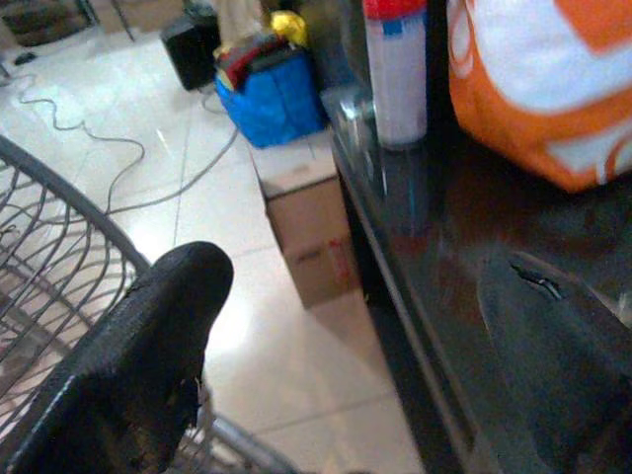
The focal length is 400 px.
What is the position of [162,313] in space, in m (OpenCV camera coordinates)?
(-0.027, 0.013, 0.069)

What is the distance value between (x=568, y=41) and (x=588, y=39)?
0.47 inches

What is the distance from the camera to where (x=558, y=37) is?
285 millimetres

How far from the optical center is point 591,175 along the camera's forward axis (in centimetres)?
34.6

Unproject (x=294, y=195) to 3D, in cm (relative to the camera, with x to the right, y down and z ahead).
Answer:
(-5.3, -10.2, 90.7)

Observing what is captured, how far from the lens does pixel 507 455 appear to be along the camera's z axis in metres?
0.240

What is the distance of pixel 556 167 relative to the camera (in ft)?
1.143

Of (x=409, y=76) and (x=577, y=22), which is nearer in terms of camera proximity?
(x=577, y=22)

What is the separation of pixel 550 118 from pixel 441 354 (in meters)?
0.209

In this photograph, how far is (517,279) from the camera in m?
0.084

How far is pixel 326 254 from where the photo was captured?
911 mm

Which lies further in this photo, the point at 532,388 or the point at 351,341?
the point at 351,341

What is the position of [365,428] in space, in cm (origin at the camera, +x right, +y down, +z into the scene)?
(9.6, 37.8, 80.7)

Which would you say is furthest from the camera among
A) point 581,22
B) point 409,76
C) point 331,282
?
point 331,282

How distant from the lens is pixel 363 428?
808 millimetres

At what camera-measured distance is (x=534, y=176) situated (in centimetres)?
38.8

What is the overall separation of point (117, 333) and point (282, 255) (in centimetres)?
82.0

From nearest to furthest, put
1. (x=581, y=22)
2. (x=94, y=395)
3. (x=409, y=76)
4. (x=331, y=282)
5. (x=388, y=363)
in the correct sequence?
(x=94, y=395) → (x=581, y=22) → (x=409, y=76) → (x=388, y=363) → (x=331, y=282)

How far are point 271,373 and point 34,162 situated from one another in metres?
0.824

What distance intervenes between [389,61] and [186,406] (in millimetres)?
397

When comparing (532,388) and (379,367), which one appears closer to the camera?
(532,388)

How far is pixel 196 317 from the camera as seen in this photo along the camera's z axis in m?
0.081

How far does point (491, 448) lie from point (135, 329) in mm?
253
